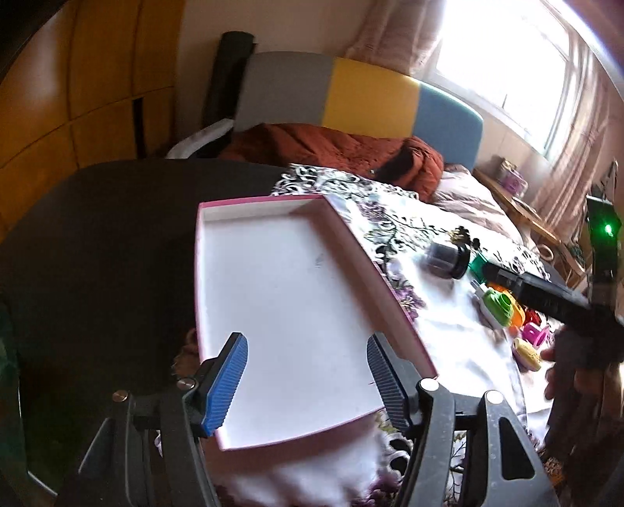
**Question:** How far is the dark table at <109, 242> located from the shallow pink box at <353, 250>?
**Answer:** approximately 0.351 meters

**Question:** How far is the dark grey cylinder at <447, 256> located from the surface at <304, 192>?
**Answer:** approximately 0.265 meters

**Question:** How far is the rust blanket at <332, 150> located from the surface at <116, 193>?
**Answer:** approximately 0.627 meters

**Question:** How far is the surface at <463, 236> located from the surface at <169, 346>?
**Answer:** approximately 0.436 meters

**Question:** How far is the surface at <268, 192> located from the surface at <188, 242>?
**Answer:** approximately 0.173 meters

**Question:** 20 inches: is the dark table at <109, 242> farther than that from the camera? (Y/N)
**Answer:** N

